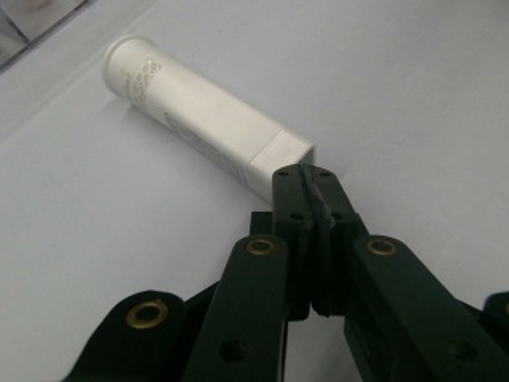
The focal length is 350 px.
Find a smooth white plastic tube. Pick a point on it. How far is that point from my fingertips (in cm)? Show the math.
Where the fingertips would meet: pixel (306, 214), depth ≈ 11.4 cm
Smooth white plastic tube: pixel (252, 147), depth ≈ 11.2 cm
Ahead = object depth - fingertip depth = 11.2 - 11.4 = -0.2 cm
Right of the fingertips ≈ -1.8 cm
Down from the fingertips ≈ -2.2 cm
Straight-line distance = √(ahead² + right² + down²) = √((-0.2)² + (-1.8)² + (-2.2)²) = 2.8 cm
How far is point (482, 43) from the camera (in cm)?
14.9
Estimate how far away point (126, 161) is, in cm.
14.0
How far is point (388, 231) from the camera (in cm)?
11.5
